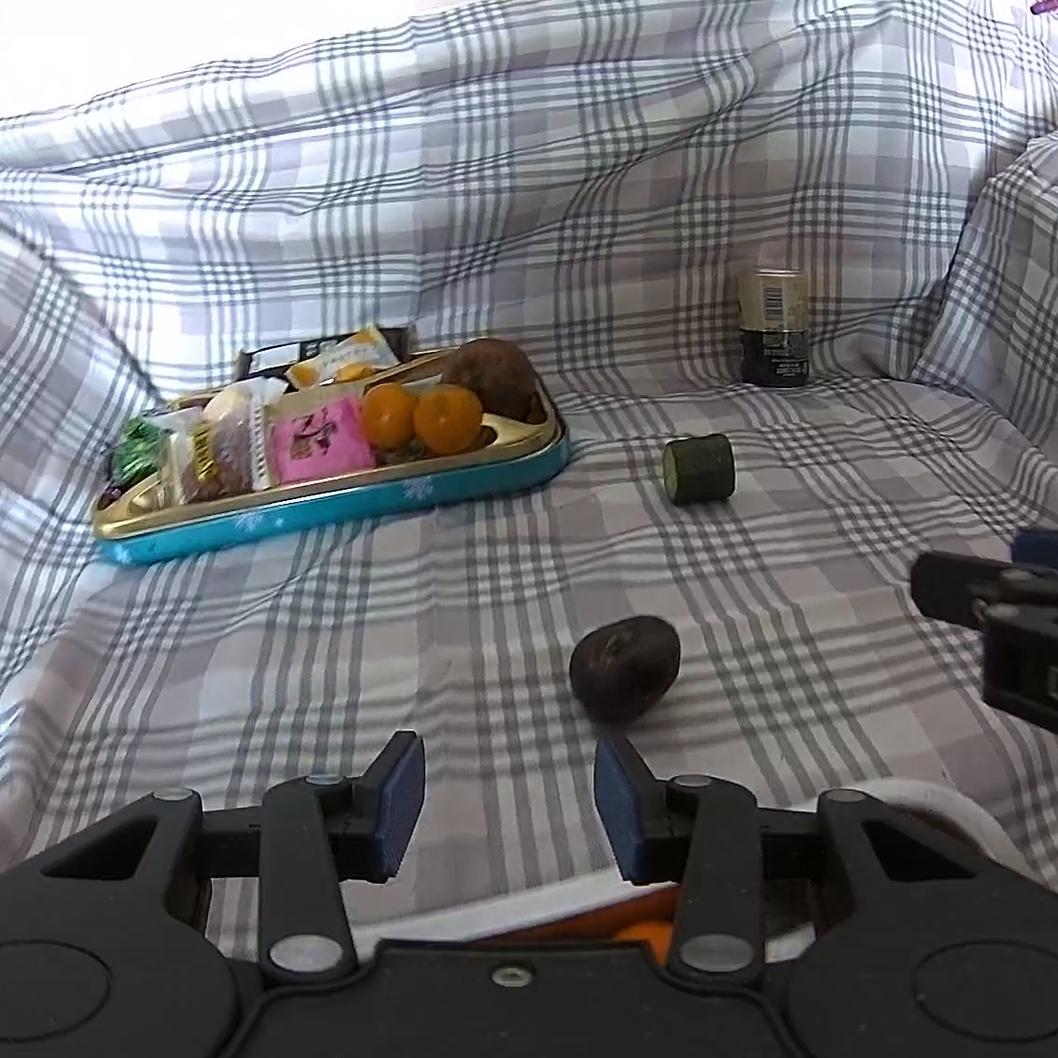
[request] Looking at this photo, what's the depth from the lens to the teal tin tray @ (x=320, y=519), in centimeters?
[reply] 38.8cm
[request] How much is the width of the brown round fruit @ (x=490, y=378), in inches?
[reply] 2.4in
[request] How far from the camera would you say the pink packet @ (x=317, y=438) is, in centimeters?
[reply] 39.8cm
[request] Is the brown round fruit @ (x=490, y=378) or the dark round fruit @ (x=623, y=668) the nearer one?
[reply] the dark round fruit
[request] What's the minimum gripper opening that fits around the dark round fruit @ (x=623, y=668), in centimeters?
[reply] 4.5cm
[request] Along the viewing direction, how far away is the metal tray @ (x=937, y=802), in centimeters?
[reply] 19.5cm
